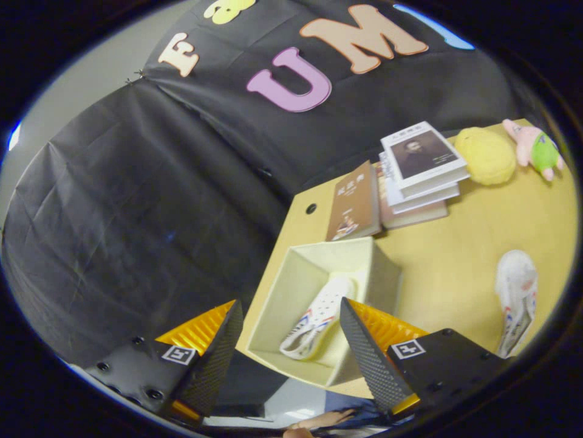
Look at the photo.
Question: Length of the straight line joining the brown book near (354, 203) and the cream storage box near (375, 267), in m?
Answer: 0.31 m

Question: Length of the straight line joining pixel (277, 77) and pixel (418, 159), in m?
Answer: 0.67 m

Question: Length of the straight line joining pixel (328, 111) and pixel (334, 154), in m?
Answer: 0.25 m

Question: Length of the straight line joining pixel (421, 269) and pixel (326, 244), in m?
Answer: 0.22 m

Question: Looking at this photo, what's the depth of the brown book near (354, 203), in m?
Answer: 0.54 m

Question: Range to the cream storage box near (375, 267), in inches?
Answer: 11 in

